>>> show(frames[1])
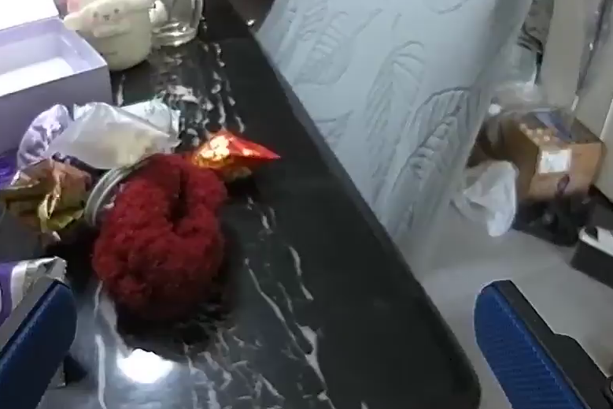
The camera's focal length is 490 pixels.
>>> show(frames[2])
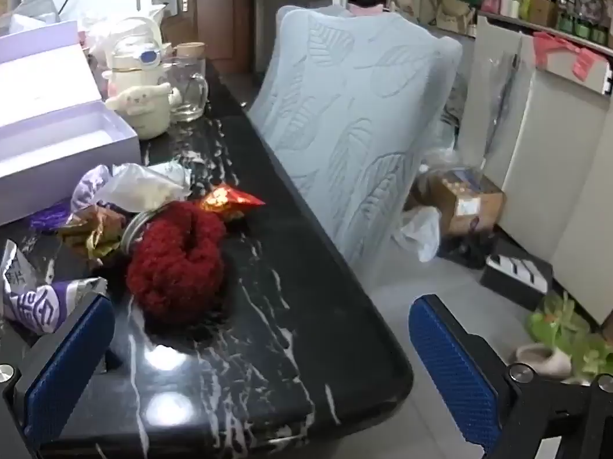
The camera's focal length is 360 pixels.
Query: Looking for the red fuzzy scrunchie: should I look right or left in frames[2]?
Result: left
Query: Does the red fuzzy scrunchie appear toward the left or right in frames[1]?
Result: left
